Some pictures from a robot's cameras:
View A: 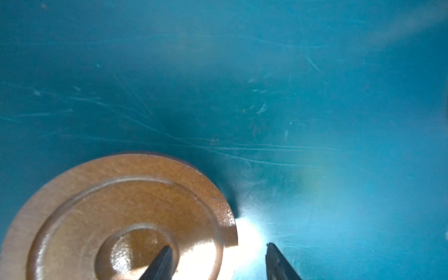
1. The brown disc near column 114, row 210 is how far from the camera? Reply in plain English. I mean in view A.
The z-distance from the camera to the brown disc near column 114, row 210 is 74 mm.
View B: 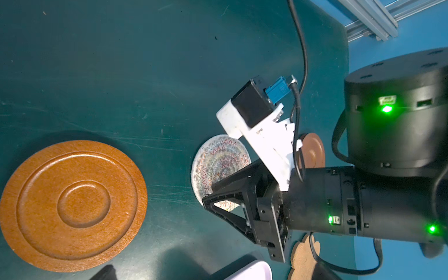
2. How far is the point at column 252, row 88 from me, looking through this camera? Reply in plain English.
The scene depth at the point at column 252, row 88 is 166 mm.
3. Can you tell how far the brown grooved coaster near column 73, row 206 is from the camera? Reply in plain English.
The z-distance from the camera to the brown grooved coaster near column 73, row 206 is 160 mm.
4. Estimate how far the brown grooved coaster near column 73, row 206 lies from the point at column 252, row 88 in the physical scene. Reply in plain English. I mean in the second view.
Measured point to point, the point at column 252, row 88 and the brown grooved coaster near column 73, row 206 are 180 mm apart.
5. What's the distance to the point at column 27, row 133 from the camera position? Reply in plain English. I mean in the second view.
The point at column 27, row 133 has a depth from the camera of 151 mm.
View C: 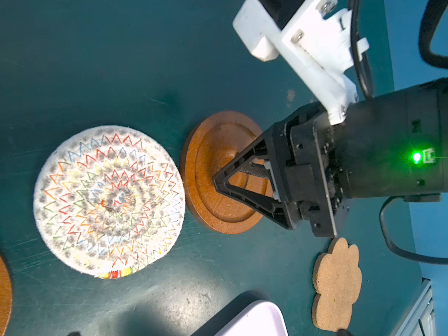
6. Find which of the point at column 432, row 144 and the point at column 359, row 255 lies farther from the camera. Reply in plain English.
Between the point at column 432, row 144 and the point at column 359, row 255, the more distant from the lens is the point at column 359, row 255.
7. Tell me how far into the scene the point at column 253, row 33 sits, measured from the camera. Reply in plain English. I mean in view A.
The point at column 253, row 33 lies at roughly 98 mm from the camera.
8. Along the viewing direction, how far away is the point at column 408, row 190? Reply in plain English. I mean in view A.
The camera sees the point at column 408, row 190 at a depth of 155 mm.
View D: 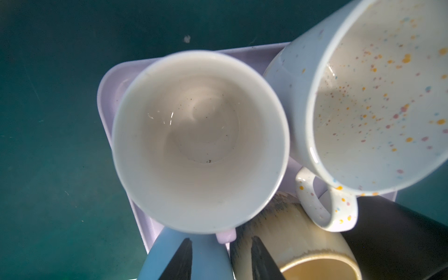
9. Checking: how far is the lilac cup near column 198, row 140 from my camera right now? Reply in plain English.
Along the camera's viewing axis, the lilac cup near column 198, row 140 is 152 mm out.
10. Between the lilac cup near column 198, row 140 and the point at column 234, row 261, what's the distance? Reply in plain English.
From the lilac cup near column 198, row 140 to the point at column 234, row 261 it is 109 mm.
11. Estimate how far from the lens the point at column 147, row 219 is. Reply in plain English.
The point at column 147, row 219 is at a depth of 186 mm.
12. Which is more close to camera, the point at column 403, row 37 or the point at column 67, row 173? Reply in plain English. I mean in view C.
Of the point at column 403, row 37 and the point at column 67, row 173, the shallower in depth is the point at column 67, row 173.
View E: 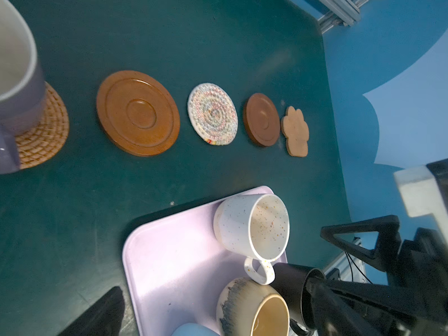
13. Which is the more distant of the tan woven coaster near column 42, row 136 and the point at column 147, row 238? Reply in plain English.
Comparing how far the tan woven coaster near column 42, row 136 and the point at column 147, row 238 are from the camera, the farther is the point at column 147, row 238.
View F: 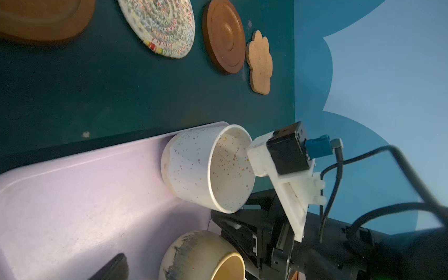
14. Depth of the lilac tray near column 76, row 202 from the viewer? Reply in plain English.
The photo places the lilac tray near column 76, row 202 at a depth of 151 mm.
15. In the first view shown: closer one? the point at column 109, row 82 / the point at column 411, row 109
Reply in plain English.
Of the point at column 411, row 109 and the point at column 109, row 82, the one nearer the lens is the point at column 109, row 82.
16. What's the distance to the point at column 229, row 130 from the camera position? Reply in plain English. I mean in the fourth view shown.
The photo places the point at column 229, row 130 at a depth of 150 mm.
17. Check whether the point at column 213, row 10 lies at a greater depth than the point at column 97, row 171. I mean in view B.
yep
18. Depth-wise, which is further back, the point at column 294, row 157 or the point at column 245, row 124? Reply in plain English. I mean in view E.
Of the pair the point at column 294, row 157 and the point at column 245, row 124, the one farther out is the point at column 294, row 157.
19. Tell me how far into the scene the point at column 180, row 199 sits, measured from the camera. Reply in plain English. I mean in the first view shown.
In camera coordinates, the point at column 180, row 199 has a depth of 82 mm.
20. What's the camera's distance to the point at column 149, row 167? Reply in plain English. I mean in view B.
The camera sees the point at column 149, row 167 at a depth of 211 mm.
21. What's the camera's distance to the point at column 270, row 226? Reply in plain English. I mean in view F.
The point at column 270, row 226 sits 166 mm from the camera.
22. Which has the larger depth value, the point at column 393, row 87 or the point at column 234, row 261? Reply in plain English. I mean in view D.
For the point at column 393, row 87 versus the point at column 234, row 261, the deeper object is the point at column 234, row 261.
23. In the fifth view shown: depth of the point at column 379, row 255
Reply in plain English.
The camera sees the point at column 379, row 255 at a depth of 215 mm.
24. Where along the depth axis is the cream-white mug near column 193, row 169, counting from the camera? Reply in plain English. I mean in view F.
Looking through the camera, the cream-white mug near column 193, row 169 is about 175 mm away.
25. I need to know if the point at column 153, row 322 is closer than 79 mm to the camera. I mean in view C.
nope
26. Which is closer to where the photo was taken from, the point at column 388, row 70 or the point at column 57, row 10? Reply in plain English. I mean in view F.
The point at column 388, row 70 and the point at column 57, row 10 differ in depth, and the closer of them is the point at column 57, row 10.
